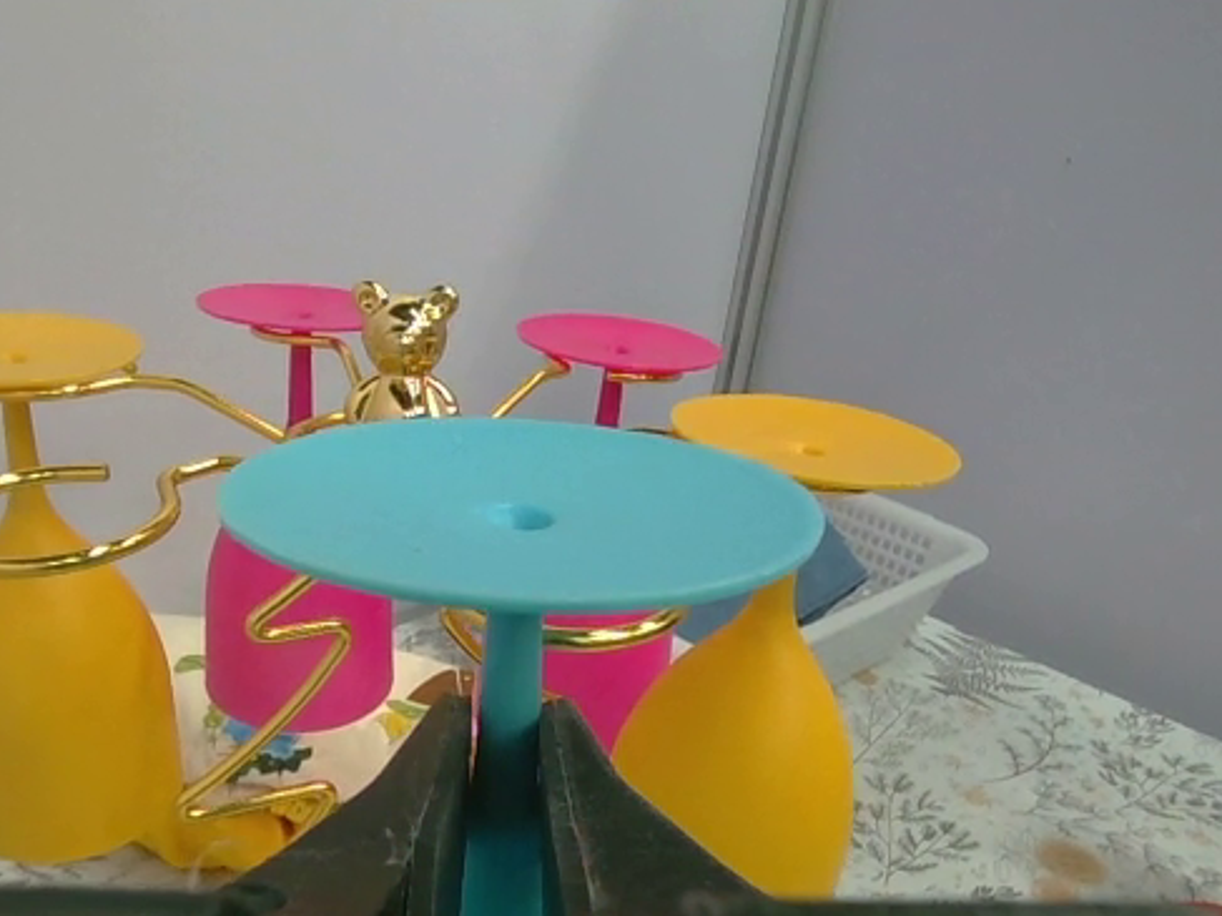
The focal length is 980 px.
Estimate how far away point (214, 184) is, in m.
0.563
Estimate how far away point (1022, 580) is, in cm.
86.3
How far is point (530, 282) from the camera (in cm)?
77.0
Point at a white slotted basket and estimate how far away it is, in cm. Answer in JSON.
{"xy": [909, 553], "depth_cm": 79.6}
